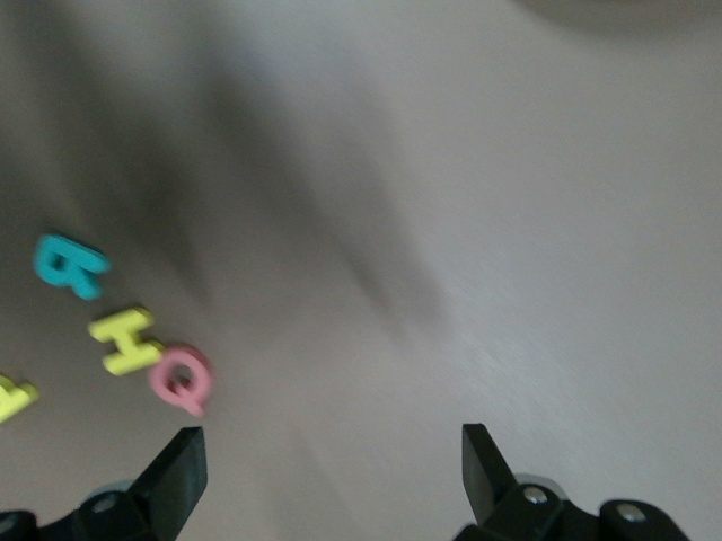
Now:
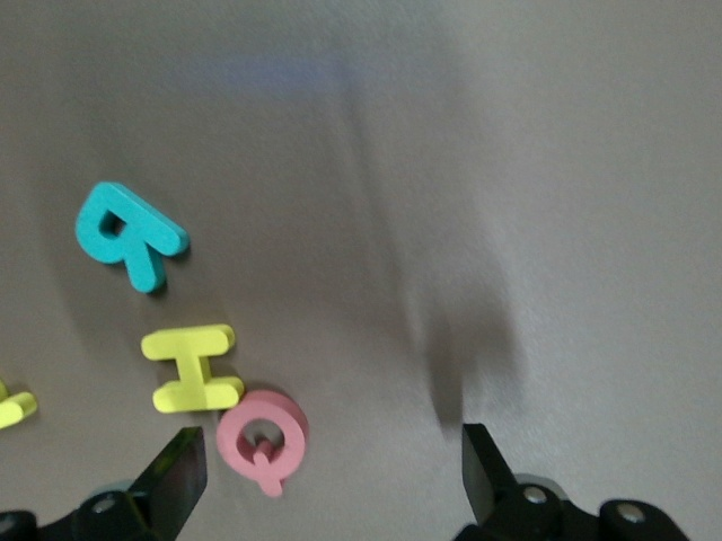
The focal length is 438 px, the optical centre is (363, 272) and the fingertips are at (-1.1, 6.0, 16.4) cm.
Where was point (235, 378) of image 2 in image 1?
[155, 341]
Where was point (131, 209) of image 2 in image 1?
[68, 249]
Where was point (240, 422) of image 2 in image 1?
[164, 368]
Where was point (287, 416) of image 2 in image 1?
[194, 360]
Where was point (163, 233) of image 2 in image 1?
[93, 261]
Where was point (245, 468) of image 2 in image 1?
[173, 399]
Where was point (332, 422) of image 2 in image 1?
[226, 358]
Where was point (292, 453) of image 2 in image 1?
[204, 384]
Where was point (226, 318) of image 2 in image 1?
[140, 303]
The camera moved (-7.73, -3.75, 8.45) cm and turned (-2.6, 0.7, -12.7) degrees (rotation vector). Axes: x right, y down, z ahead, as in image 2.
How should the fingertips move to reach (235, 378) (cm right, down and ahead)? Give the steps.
In image 1: (155, 341)
Lens distortion: small
Corrected for the turn = (155, 341) rotated by (2.6, -0.7, 12.7) degrees = (141, 273)
Parallax in y = 273 - 378 = -105 px
Pixels from centre = 273 - 272 = 1 px
Depth = (focal length * move down - pixels from centre * move ahead) / parallax = (438 * (-3.75) - 1 * 8.45) / (-105) = (-1642.5 - 8.45) / (-105) = -1650.95 / (-105) = 15.7 cm
Right of the camera = (x - centre x) * depth / focal length = (235 - 363) * 15.7 / 438 = -4.6 cm
Down from the camera = (y - centre y) * depth / focal length = (378 - 272) * 15.7 / 438 = 3.8 cm
Offset = (right, down, depth) - fingertips = (-4.6, 3.8, 15.7) - (-1.1, 6.0, 16.4) = (-3.5, -2.2, -0.7) cm
If I closed now, would that point be between the fingertips? no
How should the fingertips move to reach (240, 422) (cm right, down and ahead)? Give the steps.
In image 1: (164, 368)
Lens distortion: small
Corrected for the turn = (164, 368) rotated by (2.6, -0.7, 12.7) degrees = (145, 302)
Parallax in y = 302 - 422 = -120 px
Pixels from centre = 302 - 272 = 30 px
Depth = (focal length * move down - pixels from centre * move ahead) / parallax = (438 * (-3.75) - 30 * 8.45) / (-120) = (-1642.5 - 253.5) / (-120) = -1896 / (-120) = 15.8 cm
Right of the camera = (x - centre x) * depth / focal length = (240 - 363) * 15.8 / 438 = -4.4 cm
Down from the camera = (y - centre y) * depth / focal length = (422 - 272) * 15.8 / 438 = 5.4 cm
Offset = (right, down, depth) - fingertips = (-4.4, 5.4, 15.8) - (-1.1, 6.0, 16.4) = (-3.3, -0.6, -0.6) cm
If I closed now, would that point be between the fingertips? maybe
